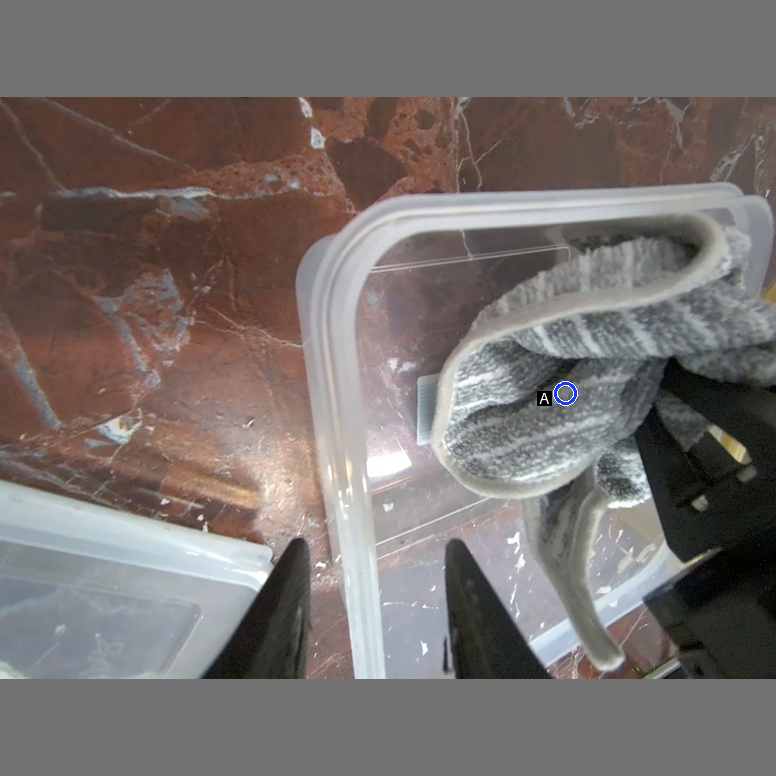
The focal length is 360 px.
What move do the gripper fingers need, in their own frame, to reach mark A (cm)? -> right: 6.7 cm, up: 1.7 cm, forward: 5.0 cm
